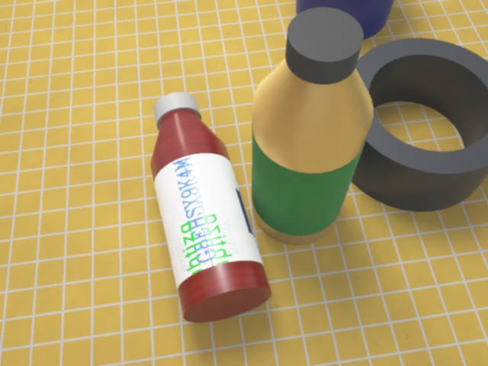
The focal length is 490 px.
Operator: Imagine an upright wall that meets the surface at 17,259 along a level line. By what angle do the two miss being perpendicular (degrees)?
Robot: 0
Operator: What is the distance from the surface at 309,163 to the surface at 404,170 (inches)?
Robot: 3.4
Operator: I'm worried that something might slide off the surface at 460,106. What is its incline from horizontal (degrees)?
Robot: 90
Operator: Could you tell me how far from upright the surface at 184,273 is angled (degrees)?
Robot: 42
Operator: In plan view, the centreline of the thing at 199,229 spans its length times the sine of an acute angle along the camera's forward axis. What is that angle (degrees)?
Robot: 74
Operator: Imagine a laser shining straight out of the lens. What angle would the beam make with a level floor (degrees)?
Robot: 60
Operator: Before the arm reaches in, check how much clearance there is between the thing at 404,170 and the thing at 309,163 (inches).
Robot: 0.5
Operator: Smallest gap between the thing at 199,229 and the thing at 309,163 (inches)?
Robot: 0.3
